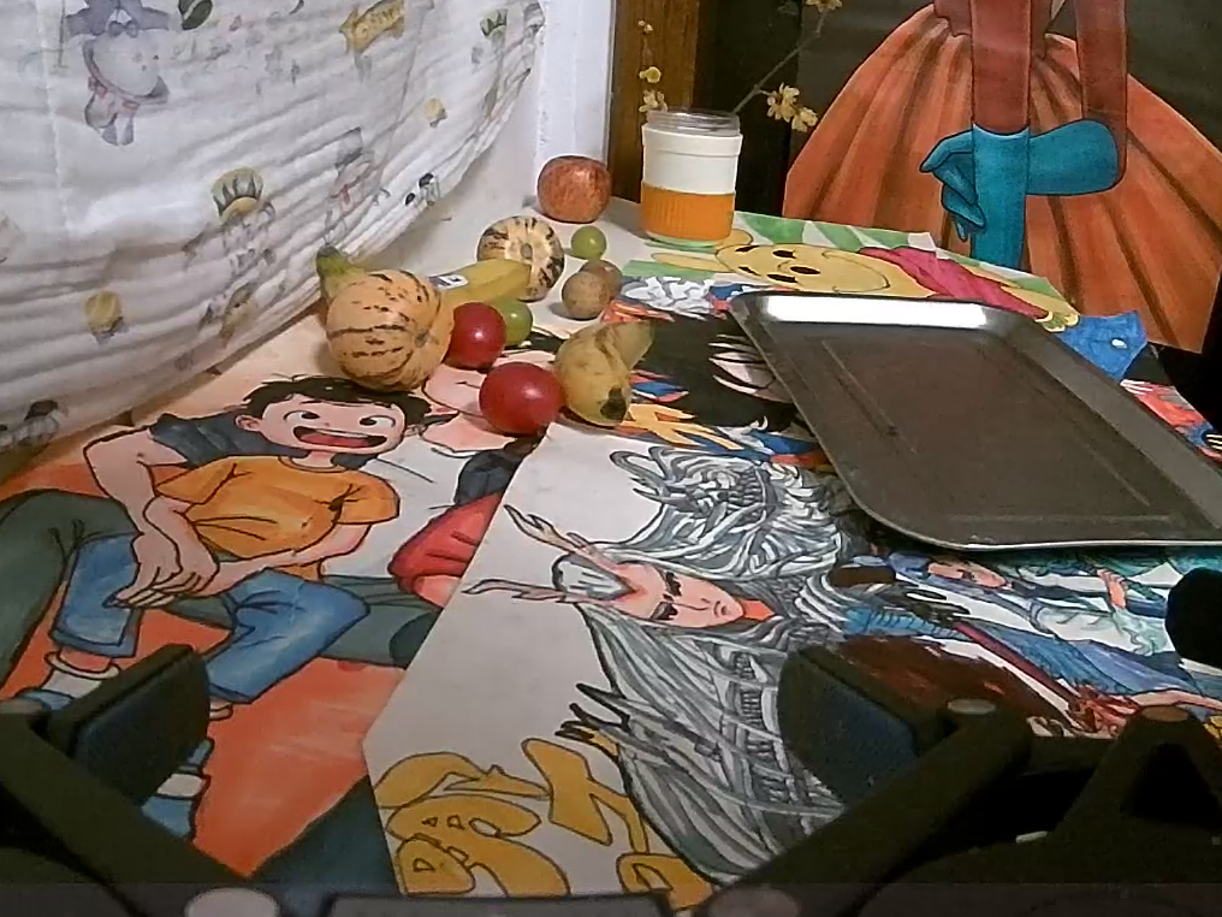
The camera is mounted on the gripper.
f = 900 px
Input: Which way should a wrist camera swing, left or right, to re-center its view from the small banana @ (594, 360) to the striped yellow melon @ (387, 327)?
Output: Left
Input: With pixel x increasing to the right, is the image centre's x minus the striped yellow melon @ (387, 327)'s x-coordinate positive or negative?
Output: Positive
